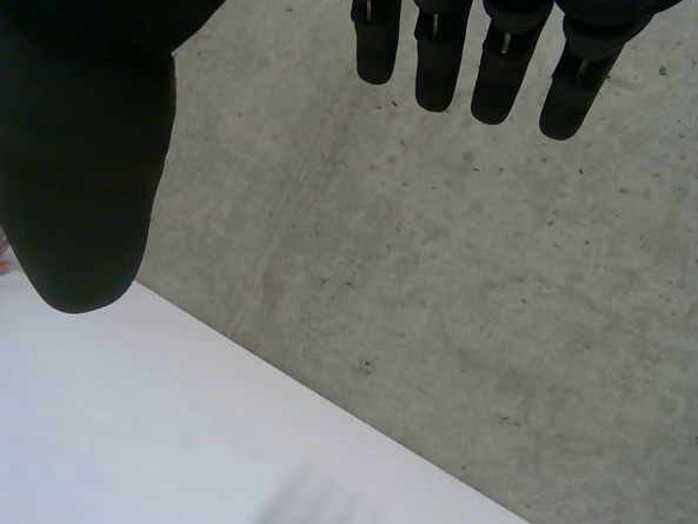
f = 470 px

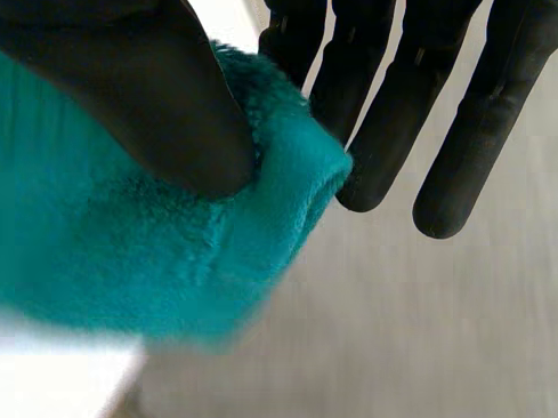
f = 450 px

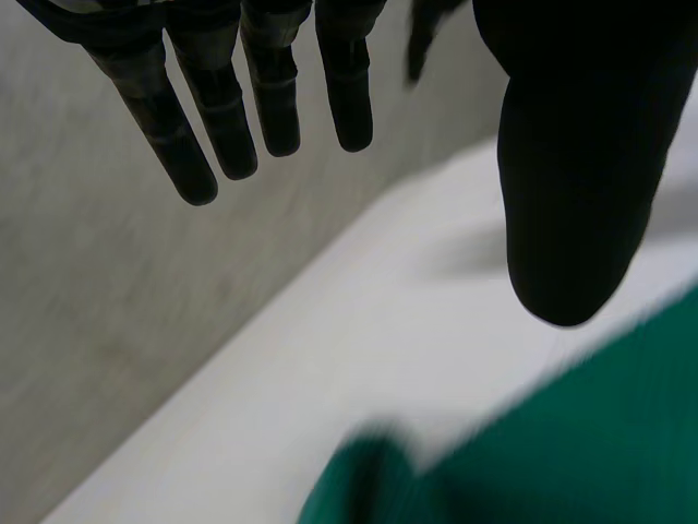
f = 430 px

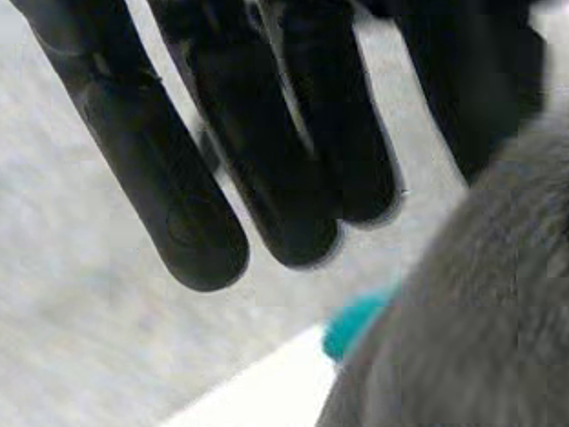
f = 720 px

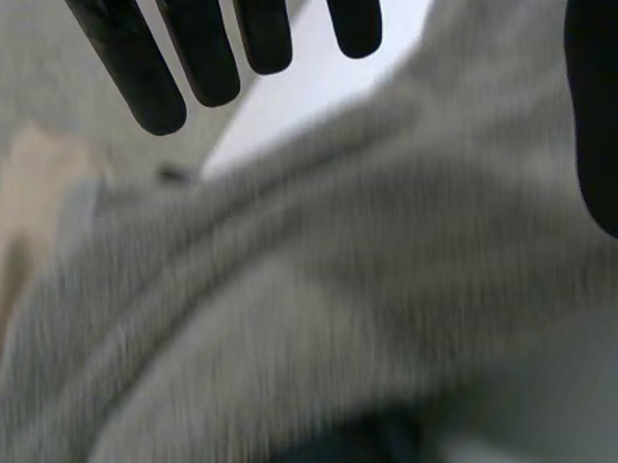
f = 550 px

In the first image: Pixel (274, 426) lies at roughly 541 millimetres from the camera.
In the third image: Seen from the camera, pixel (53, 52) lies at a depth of 592 millimetres.
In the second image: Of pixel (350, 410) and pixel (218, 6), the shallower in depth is pixel (218, 6).
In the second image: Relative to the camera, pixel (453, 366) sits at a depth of 745 millimetres.
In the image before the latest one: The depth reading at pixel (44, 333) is 728 millimetres.
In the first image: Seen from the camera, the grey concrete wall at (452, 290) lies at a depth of 637 millimetres.
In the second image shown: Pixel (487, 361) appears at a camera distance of 719 millimetres.
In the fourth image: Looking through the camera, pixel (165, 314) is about 810 millimetres away.
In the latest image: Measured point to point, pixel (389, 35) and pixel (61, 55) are 367 millimetres apart.
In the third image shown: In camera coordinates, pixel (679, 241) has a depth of 270 millimetres.
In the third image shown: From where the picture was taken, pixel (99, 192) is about 606 millimetres away.
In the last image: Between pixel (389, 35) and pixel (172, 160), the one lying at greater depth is pixel (172, 160).
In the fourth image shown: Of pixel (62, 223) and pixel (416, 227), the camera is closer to pixel (62, 223).
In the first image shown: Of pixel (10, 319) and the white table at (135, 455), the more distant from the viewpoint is pixel (10, 319).
